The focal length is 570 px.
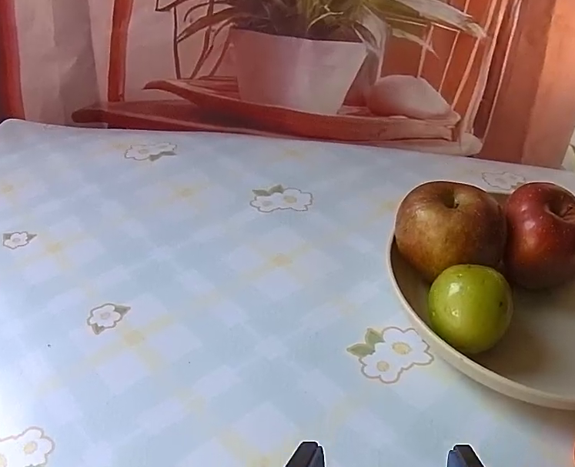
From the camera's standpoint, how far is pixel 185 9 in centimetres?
56.3

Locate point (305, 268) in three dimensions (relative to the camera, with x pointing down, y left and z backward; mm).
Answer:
(22, -11, -359)

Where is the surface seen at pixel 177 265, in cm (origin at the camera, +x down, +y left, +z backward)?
(1.9, 6.9, -35.8)

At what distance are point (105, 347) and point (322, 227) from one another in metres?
0.171

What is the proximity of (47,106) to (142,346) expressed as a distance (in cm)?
43.4

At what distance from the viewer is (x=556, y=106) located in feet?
1.961

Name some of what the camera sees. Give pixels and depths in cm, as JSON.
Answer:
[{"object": "tabletop", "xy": [125, 278], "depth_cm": 34.7}]

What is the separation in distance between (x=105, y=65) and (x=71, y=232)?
294 mm

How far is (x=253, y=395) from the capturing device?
276 mm

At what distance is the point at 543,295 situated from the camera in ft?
1.120

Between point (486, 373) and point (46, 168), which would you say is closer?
point (486, 373)

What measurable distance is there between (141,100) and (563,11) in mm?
466

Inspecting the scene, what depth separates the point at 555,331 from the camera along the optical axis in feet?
1.032

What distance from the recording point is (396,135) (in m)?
0.620

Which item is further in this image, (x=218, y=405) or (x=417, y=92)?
(x=417, y=92)

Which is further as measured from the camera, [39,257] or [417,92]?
[417,92]

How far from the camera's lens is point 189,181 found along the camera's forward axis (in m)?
0.444

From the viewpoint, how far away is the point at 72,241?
377 millimetres
